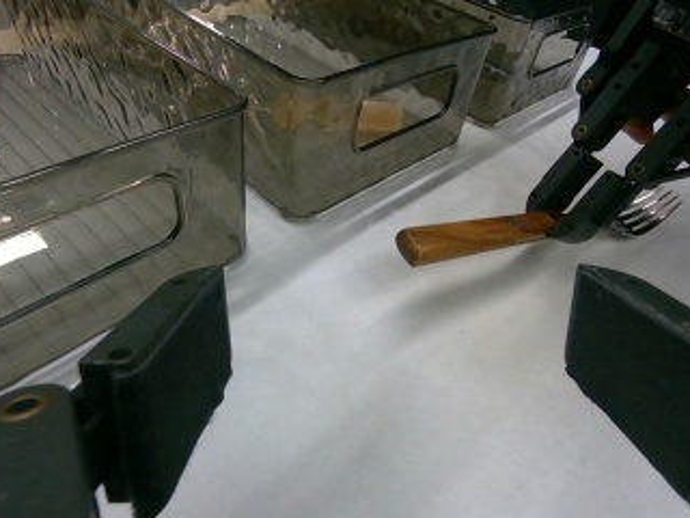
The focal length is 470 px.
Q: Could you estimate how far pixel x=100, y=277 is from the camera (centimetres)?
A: about 16.4 centimetres
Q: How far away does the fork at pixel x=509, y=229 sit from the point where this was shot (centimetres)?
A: about 21.2 centimetres
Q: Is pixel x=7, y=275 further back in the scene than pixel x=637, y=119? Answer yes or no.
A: no
